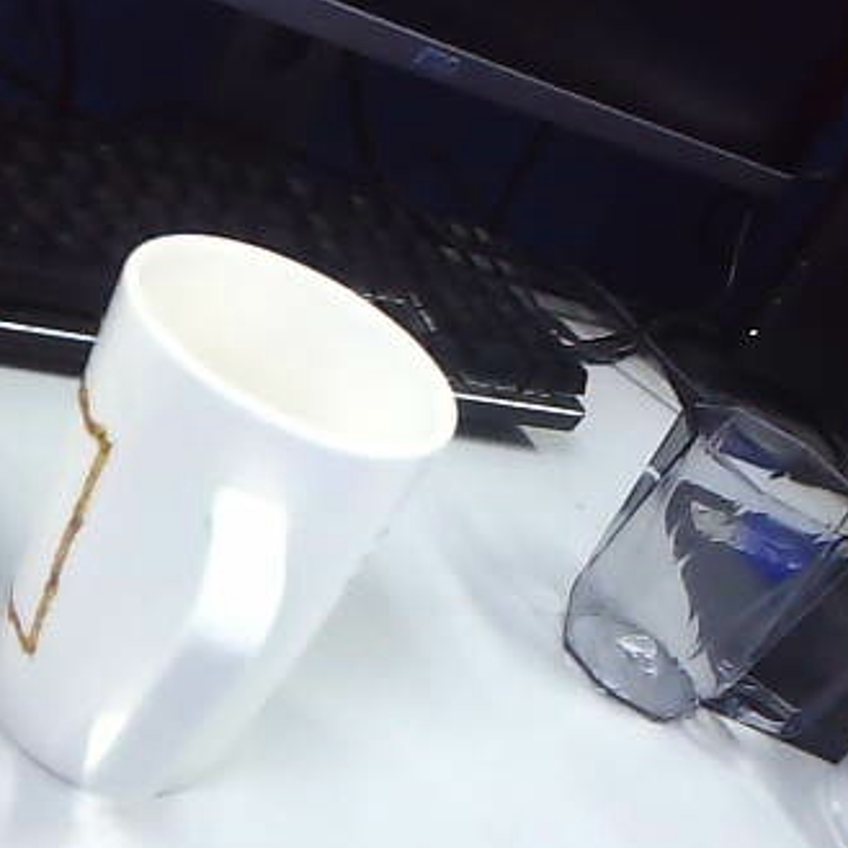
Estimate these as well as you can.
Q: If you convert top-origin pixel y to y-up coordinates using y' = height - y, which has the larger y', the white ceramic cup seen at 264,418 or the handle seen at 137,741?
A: The white ceramic cup
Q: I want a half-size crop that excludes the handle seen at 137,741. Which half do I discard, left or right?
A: Left
